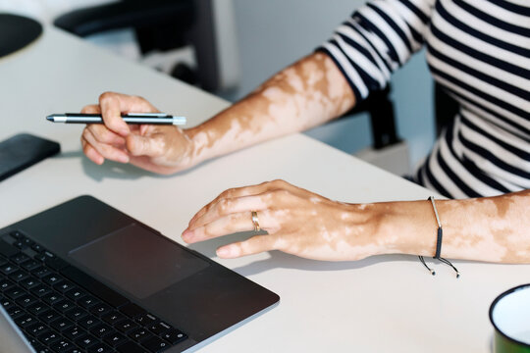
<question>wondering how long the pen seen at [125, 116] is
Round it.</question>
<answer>14 centimeters.</answer>
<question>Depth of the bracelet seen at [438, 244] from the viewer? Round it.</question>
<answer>94 centimeters.</answer>
